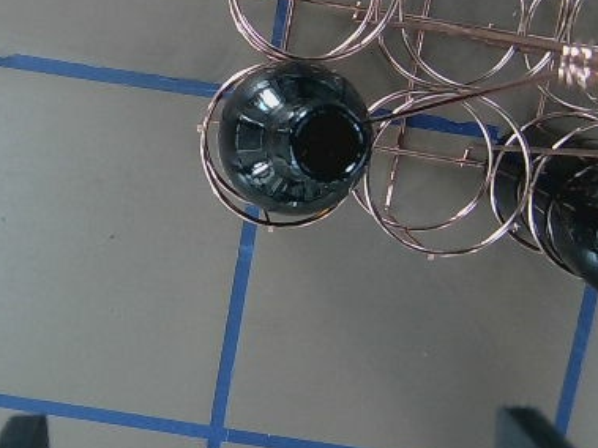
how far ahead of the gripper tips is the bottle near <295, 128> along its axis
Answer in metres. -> Around 0.084m forward.
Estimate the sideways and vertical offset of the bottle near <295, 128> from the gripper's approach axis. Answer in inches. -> It's 0.6in right and 2.4in up.
